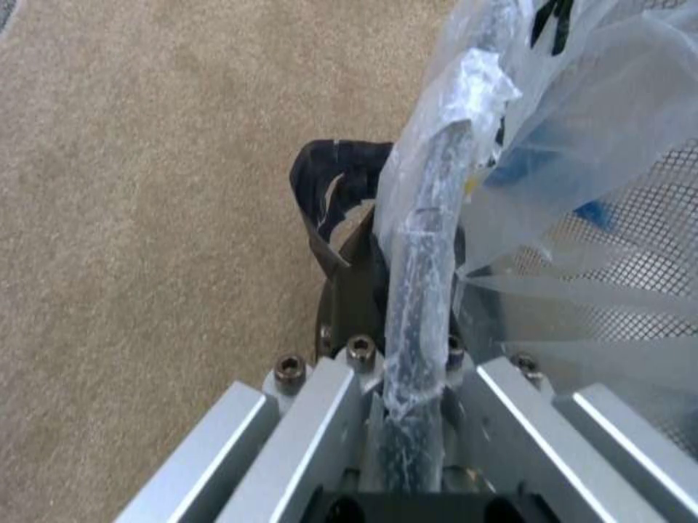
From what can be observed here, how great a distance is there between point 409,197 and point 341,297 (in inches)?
1.55

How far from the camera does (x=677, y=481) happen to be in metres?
0.062

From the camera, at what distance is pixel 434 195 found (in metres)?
0.091

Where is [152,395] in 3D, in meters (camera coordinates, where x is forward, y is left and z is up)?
(0.308, 0.172, -0.086)

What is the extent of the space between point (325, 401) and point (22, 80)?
1.502 feet

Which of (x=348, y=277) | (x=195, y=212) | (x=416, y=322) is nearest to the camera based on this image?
(x=416, y=322)

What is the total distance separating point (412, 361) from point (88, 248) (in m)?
0.352

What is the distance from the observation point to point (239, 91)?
0.397 m

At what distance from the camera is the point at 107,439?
0.294m

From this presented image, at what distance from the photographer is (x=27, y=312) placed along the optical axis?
0.304 m

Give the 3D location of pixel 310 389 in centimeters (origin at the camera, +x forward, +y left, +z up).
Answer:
(8.4, 0.9, -2.2)

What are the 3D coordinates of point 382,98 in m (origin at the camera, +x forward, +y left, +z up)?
(0.435, -0.041, 0.154)

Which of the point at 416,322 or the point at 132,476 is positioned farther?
the point at 132,476

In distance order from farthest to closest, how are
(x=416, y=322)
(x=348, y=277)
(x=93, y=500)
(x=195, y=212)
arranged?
(x=195, y=212), (x=93, y=500), (x=348, y=277), (x=416, y=322)

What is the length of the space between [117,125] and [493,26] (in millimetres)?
386

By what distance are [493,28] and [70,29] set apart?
0.466 metres

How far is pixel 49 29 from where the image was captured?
37.5cm

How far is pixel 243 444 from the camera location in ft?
0.247

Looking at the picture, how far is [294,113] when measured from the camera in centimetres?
40.5

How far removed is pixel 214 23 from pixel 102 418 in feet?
1.104

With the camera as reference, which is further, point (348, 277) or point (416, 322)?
point (348, 277)

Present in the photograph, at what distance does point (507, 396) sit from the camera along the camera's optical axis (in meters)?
0.080

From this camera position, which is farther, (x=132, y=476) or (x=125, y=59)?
(x=125, y=59)
